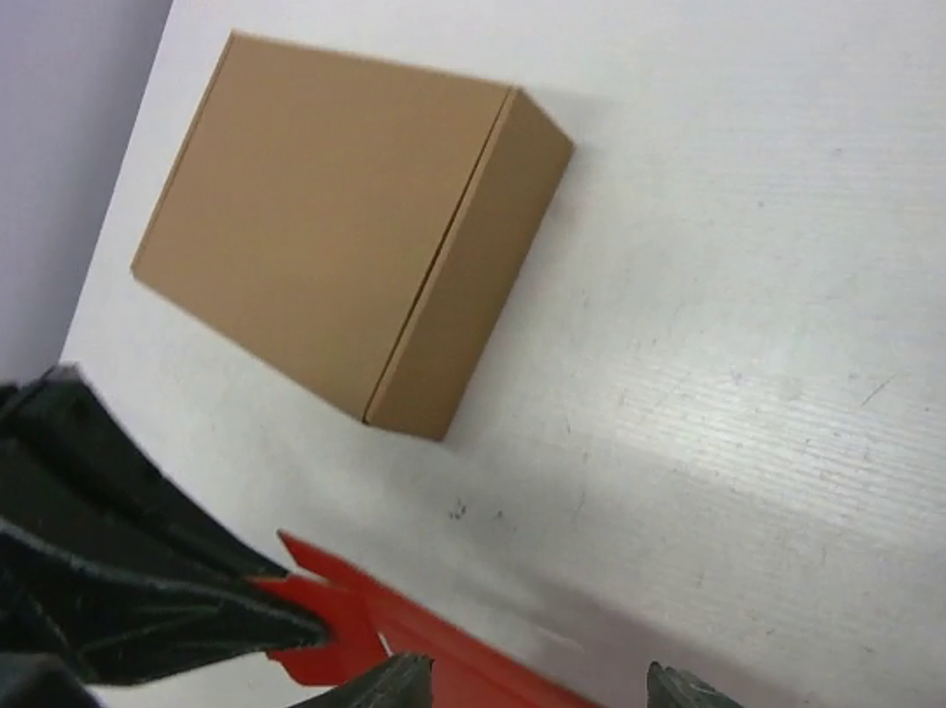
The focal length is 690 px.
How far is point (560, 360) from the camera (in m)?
0.357
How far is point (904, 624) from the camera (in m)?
0.260
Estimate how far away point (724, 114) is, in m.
0.332
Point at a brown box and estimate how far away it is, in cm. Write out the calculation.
Pixel: (352, 207)
Opposite edges: (277, 368), (412, 68)
Apparent span = √((412 - 277)² + (368 - 68)²) = 329 px
Actual span ≈ 17.3 cm
Distance = focal length · actual span / apparent span = 690 · 17.3 / 329 = 36.3 cm
